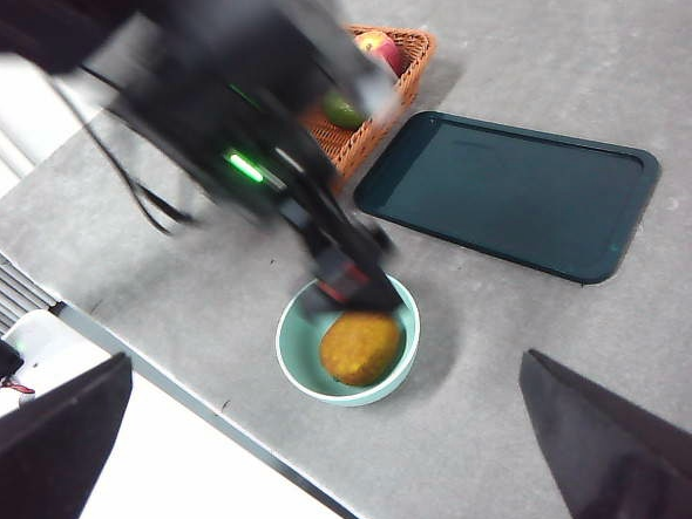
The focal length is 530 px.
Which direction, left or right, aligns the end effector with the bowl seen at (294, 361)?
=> left
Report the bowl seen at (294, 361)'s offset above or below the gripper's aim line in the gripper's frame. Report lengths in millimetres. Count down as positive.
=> 178
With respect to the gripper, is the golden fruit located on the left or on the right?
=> right
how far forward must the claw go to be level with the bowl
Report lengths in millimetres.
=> 266
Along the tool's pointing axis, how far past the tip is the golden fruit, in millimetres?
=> 260
